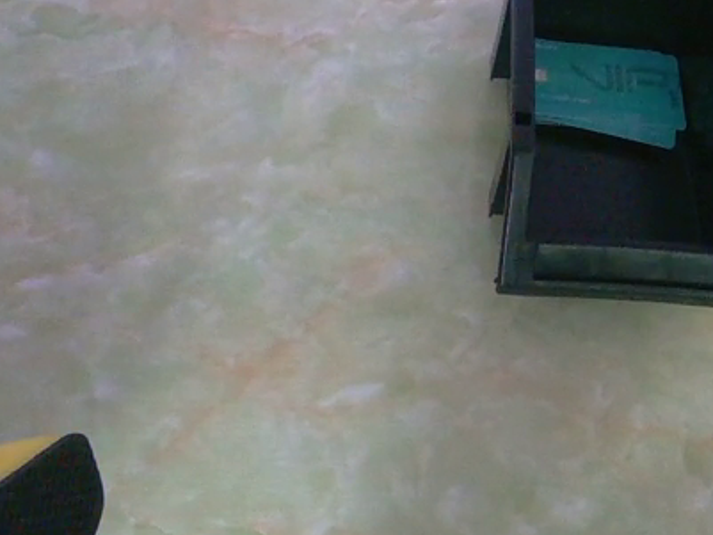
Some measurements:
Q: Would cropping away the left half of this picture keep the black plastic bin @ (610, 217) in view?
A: Yes.
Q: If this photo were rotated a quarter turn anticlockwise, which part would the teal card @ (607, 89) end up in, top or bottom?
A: Top.
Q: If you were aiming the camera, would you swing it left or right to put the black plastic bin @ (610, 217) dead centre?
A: Right.
